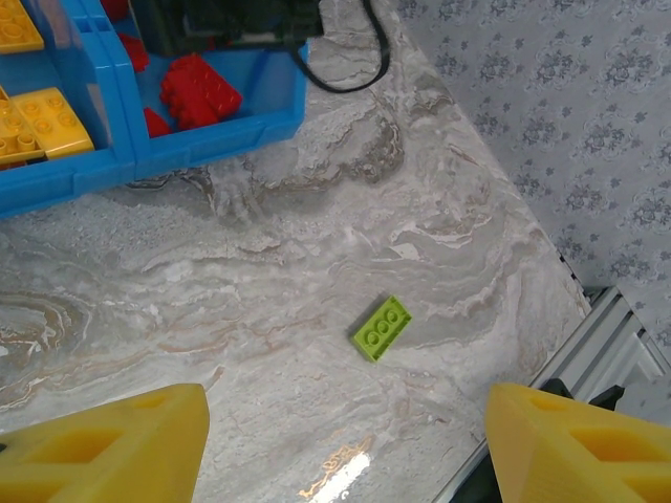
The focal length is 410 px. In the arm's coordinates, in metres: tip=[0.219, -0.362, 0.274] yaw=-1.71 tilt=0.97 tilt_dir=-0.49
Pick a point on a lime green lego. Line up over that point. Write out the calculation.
Lime green lego: at (385, 325)
Where the gripper would land: (192, 431)
Gap right in the image ~ 0.163 m
Gap up in the image ~ 0.096 m
Image right, in the arm's axes = (cos(yaw), sin(yaw)) = (cos(-1.71), sin(-1.71)) = (-0.139, -0.990)
Image up, in the arm's axes = (-sin(yaw), cos(yaw)) = (0.990, -0.139)
Move = gap right * image right + gap up * image up = 0.163 * (-0.139, -0.990) + 0.096 * (0.990, -0.139) = (0.072, -0.175) m
Goal = tip + move = (0.219, -0.362) + (0.072, -0.175) = (0.291, -0.537) m
Distance to move = sqrt(0.072**2 + (-0.175)**2) = 0.189 m
Lined up before the move (within 0.02 m)? 0.189 >= 0.02, so no
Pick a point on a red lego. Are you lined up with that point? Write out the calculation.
Red lego: at (157, 126)
Where the gripper would land: (192, 431)
Gap right in the image ~ -0.067 m
Gap up in the image ~ 0.236 m
Image right, in the arm's axes = (cos(yaw), sin(yaw)) = (cos(-1.71), sin(-1.71)) = (-0.139, -0.990)
Image up, in the arm's axes = (-sin(yaw), cos(yaw)) = (0.990, -0.139)
Move = gap right * image right + gap up * image up = -0.067 * (-0.139, -0.990) + 0.236 * (0.990, -0.139) = (0.243, 0.034) m
Goal = tip + move = (0.219, -0.362) + (0.243, 0.034) = (0.462, -0.328) m
Distance to move = sqrt(0.243**2 + 0.034**2) = 0.245 m
Lined up (within 0.02 m)? 0.245 >= 0.02, so no
